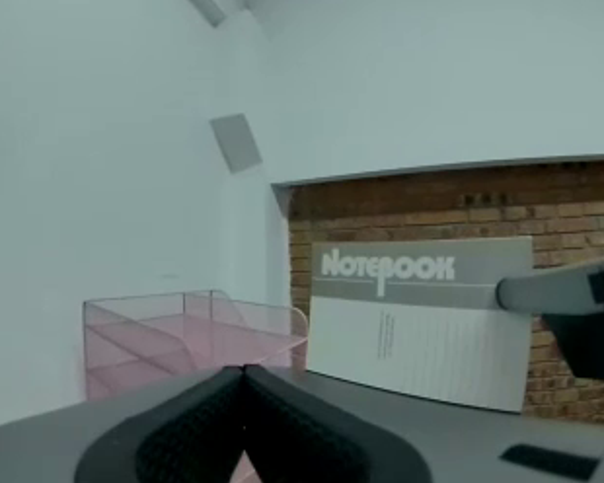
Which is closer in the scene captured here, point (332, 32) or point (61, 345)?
point (61, 345)

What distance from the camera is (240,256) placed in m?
1.052

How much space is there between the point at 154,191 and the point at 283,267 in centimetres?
61.1

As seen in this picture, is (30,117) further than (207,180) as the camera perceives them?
No

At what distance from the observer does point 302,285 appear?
1203mm

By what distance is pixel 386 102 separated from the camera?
99.6 cm

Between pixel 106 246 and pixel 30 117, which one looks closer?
pixel 30 117

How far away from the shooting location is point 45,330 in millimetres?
406

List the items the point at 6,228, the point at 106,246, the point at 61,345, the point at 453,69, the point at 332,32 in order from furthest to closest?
the point at 332,32, the point at 453,69, the point at 106,246, the point at 61,345, the point at 6,228

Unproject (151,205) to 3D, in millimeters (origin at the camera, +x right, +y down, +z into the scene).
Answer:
(-392, -95, 696)

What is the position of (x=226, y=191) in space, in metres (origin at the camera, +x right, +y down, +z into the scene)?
(-0.280, -0.189, 1.071)

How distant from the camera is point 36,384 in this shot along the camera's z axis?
371 millimetres

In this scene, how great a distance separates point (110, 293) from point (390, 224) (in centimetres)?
96.4

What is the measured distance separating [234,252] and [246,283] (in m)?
0.124

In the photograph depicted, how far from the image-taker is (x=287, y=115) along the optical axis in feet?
3.580

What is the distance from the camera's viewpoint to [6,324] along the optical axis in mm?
336

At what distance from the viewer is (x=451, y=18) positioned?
93.9 cm

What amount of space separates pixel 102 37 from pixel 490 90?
1.205 metres

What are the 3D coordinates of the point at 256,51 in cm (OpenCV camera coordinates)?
(-16.0, -77.1, 105.0)

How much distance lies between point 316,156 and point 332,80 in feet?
1.028

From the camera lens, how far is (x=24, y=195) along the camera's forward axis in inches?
14.89

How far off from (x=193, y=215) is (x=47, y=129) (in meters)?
0.500

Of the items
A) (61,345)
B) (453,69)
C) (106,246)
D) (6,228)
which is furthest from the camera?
(453,69)
